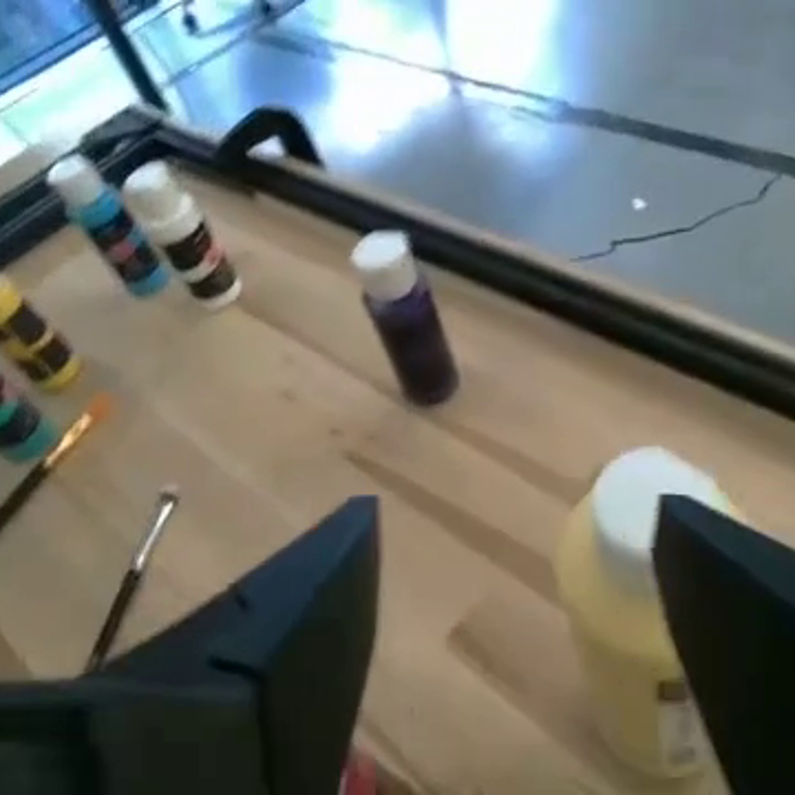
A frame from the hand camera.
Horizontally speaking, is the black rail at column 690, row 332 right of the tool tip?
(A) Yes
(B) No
(A)
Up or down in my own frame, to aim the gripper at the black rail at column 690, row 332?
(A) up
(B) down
(B)
